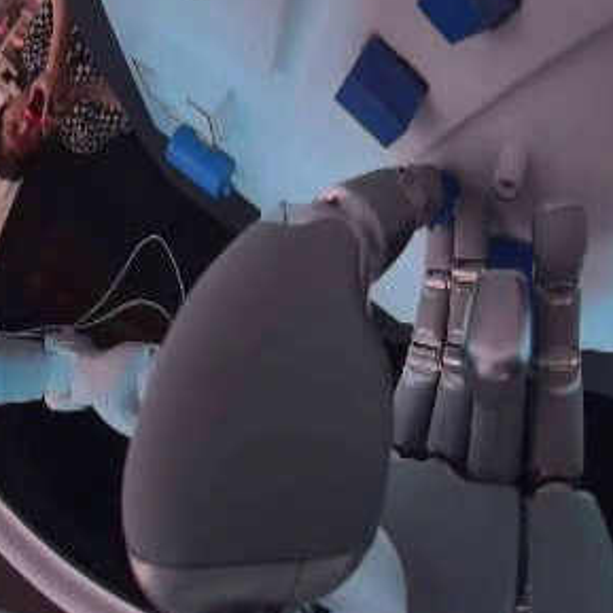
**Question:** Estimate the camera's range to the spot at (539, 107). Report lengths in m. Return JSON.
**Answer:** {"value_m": 0.055}

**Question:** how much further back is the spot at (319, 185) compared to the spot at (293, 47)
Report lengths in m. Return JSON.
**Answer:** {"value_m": 0.086}

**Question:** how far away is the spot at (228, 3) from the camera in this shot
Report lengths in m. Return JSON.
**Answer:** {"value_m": 0.087}

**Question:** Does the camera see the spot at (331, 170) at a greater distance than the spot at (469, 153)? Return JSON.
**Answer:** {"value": true}

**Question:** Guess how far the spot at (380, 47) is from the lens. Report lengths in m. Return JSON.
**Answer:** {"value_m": 0.068}

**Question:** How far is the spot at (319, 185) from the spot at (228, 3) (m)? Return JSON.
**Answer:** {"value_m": 0.110}

